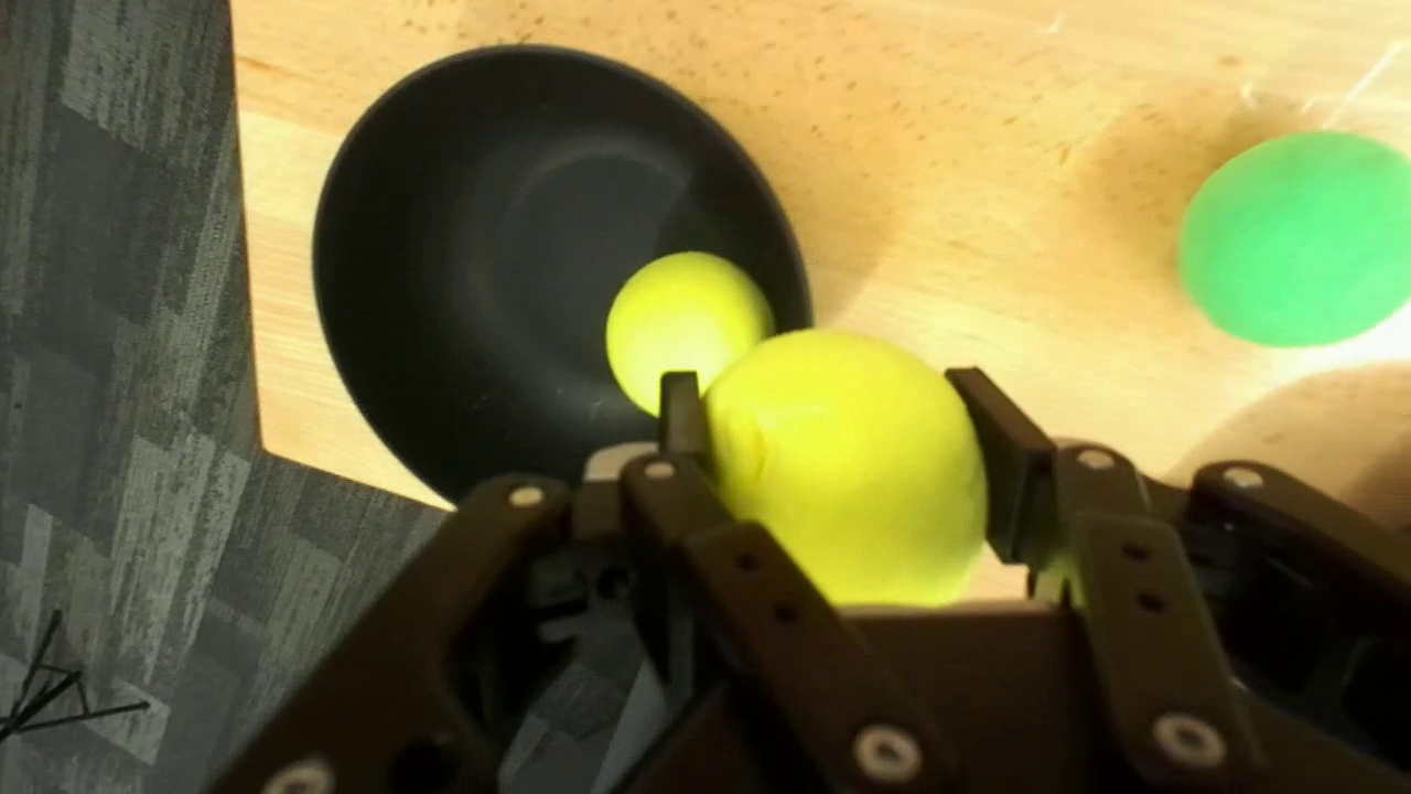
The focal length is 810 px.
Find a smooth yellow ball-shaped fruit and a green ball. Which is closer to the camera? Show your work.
Smooth yellow ball-shaped fruit: at (850, 464), depth: about 13.4 cm
Green ball: at (1295, 233), depth: about 20.9 cm
Depths: 13.4 < 20.9
Answer: smooth yellow ball-shaped fruit
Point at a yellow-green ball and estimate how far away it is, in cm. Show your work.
Position in the image: (688, 318)
Edge pixels: (614, 376), (741, 272)
Apparent size = sqrt((741 - 614)^2 + (376 - 272)^2) = 164 px
Actual size: about 5.5 cm
Depth = focal length * actual size / apparent size = 810 * 5.5 / 164 = 27.2 cm
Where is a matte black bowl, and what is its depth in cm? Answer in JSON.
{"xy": [536, 172], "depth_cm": 30.9}
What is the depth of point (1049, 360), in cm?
29.2
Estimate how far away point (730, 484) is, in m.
0.140
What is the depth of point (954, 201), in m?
0.281
